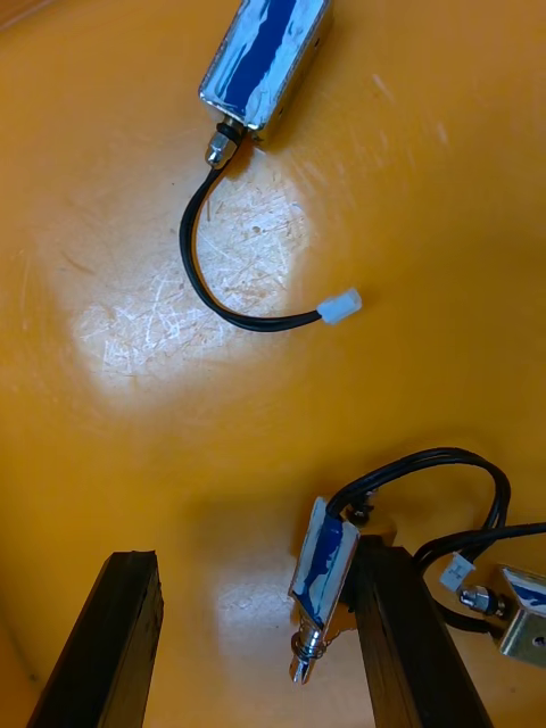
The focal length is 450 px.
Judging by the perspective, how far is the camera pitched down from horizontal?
76°
